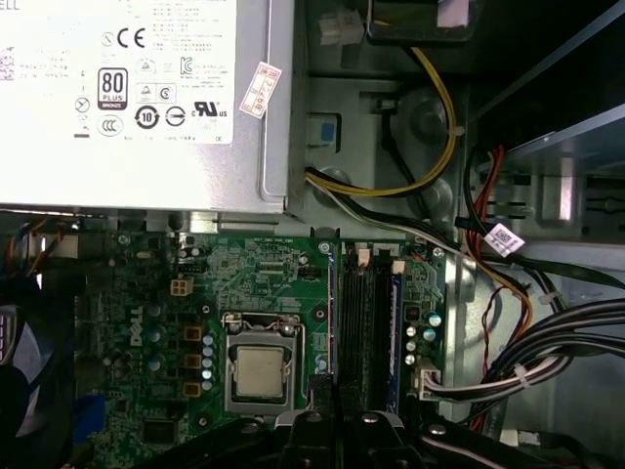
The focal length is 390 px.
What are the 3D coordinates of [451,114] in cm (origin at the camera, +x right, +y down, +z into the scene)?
(7.4, -6.5, 20.3)

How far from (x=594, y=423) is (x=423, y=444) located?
249mm

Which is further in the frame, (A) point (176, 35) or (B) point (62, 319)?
(B) point (62, 319)

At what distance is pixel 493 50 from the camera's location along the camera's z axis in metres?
0.199

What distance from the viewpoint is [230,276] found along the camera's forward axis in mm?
252

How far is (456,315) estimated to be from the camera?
257 mm

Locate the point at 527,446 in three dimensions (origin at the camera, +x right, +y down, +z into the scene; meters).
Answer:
(0.117, 0.112, 0.206)

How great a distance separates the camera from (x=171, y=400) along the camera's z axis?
0.833 ft

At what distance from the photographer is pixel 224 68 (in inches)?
4.31

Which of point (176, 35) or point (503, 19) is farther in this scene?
point (503, 19)

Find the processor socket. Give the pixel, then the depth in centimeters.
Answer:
(262, 366), 24.7 centimeters

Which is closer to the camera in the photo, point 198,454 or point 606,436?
point 198,454

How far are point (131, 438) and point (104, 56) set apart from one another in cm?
24.2

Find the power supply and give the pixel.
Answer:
(138,98)

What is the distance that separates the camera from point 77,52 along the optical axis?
110 millimetres

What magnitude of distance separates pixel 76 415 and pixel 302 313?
0.150 m

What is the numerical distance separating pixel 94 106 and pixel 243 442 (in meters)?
0.102

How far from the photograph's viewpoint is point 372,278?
0.801ft

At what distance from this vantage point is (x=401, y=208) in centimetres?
25.6
